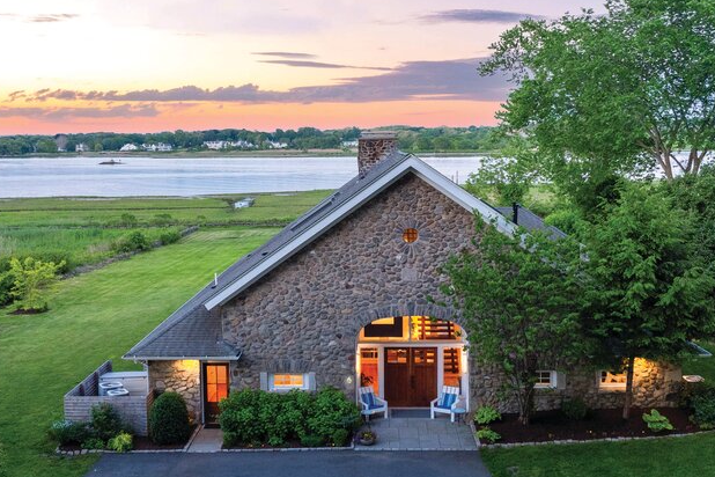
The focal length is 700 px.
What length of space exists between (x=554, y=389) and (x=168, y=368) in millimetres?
10438

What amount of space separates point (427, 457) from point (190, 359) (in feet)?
21.8

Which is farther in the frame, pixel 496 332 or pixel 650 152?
pixel 650 152

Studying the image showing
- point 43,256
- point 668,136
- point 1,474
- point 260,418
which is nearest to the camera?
point 1,474

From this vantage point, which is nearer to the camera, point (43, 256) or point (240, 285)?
point (240, 285)

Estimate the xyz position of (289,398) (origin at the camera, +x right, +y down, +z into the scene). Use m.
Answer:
(-1.76, 4.18, 18.44)

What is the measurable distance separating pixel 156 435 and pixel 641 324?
12.4m

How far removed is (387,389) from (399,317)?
2.20 m

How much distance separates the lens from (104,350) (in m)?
28.4

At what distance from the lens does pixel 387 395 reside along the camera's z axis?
67.6 ft

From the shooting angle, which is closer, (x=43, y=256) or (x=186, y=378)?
(x=186, y=378)

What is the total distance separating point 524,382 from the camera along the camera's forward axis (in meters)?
18.0

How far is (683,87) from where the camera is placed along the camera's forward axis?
32.6 m

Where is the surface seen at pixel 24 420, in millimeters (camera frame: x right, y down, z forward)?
(-9551, 5233, 20598)

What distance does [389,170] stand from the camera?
1763 centimetres

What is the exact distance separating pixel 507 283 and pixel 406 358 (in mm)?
4720

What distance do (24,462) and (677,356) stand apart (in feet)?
53.5

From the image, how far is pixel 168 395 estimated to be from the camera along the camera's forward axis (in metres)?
18.2

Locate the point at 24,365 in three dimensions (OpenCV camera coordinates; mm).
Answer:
(-12358, 4705, 26595)

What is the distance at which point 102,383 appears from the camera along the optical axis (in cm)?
2194

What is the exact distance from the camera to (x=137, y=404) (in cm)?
1875

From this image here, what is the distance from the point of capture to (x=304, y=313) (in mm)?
18680

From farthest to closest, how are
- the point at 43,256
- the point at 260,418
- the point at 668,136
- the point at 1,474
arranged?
the point at 43,256 → the point at 668,136 → the point at 260,418 → the point at 1,474
